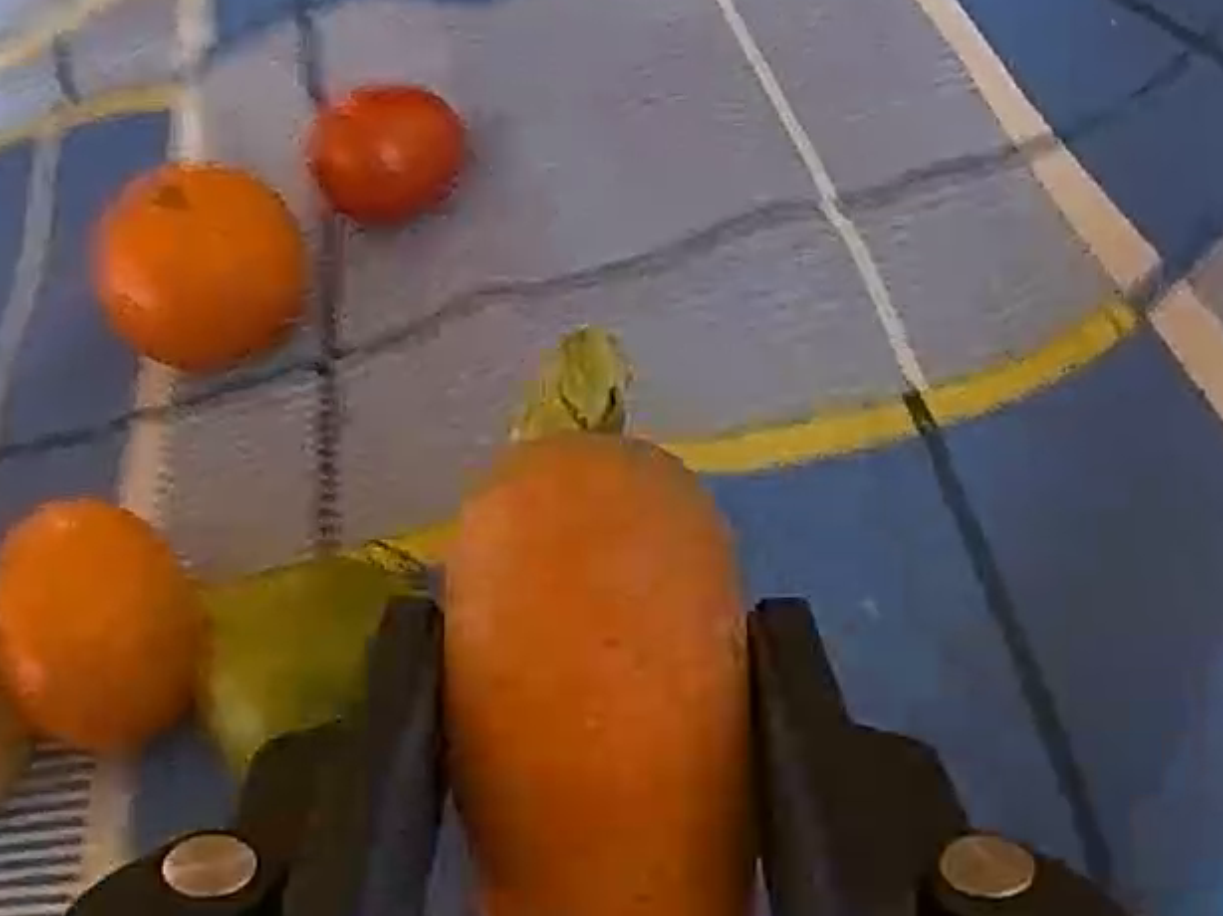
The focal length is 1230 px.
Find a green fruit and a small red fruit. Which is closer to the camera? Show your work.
Green fruit: pixel (293, 626), depth ≈ 14.6 cm
Small red fruit: pixel (393, 142), depth ≈ 23.1 cm
Depths: 14.6 < 23.1
Closer: green fruit
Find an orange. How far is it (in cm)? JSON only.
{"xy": [94, 608], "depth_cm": 15.8}
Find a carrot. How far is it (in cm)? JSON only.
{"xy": [592, 590], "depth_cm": 10.5}
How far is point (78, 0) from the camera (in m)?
0.33
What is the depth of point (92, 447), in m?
0.22
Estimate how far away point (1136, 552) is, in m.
0.14
